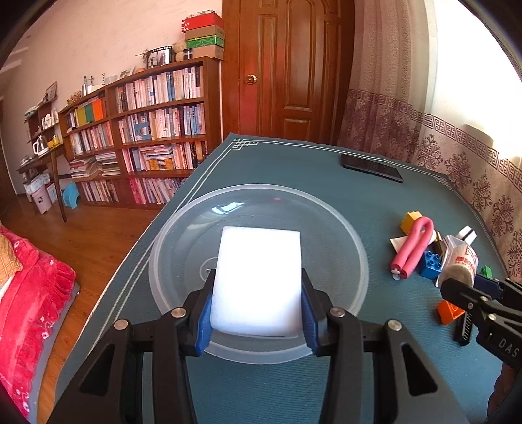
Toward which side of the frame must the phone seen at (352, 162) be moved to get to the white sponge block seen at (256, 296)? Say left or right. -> Left
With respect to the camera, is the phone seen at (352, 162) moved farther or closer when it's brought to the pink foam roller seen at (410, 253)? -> Closer
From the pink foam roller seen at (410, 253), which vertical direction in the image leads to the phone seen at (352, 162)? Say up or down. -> Up
